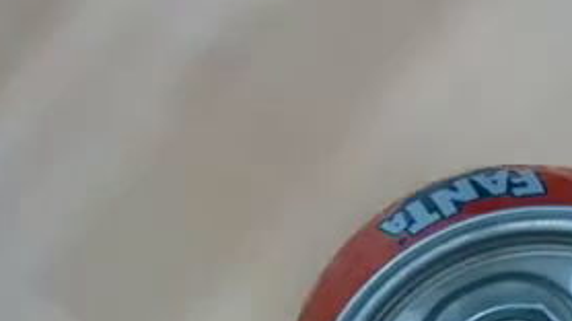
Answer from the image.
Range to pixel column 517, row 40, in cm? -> I'd estimate 21.3 cm.
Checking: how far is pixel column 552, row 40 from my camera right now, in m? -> 0.211 m from the camera.
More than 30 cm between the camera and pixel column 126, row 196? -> No.
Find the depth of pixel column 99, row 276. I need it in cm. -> About 22.6 cm from the camera.
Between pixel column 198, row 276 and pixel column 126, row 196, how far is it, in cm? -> About 3.4 cm, straight-line.
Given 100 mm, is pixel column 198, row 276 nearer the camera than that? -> No.
